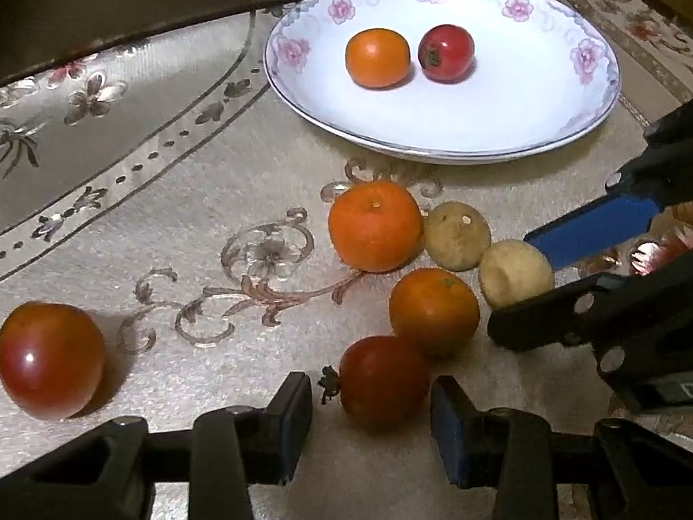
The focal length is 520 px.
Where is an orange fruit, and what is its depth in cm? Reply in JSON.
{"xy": [373, 219], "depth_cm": 18.1}
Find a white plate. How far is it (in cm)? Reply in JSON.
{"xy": [541, 85], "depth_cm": 25.5}
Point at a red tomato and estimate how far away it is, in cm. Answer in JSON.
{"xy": [445, 51], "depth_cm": 24.2}
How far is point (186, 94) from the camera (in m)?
0.268
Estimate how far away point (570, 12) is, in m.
0.257
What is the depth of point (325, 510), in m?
0.144
